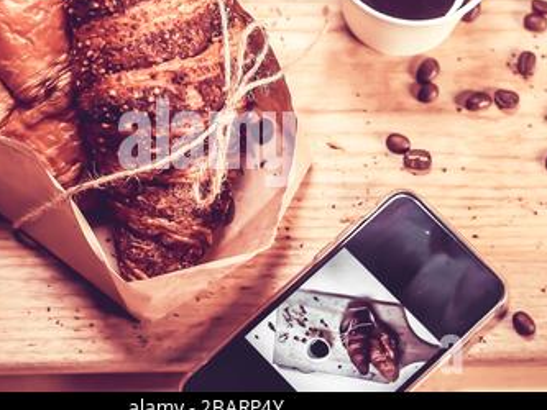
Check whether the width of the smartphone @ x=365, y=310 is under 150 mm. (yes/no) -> yes
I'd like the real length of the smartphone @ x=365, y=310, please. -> ~147 mm
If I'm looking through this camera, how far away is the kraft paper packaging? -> ~618 mm
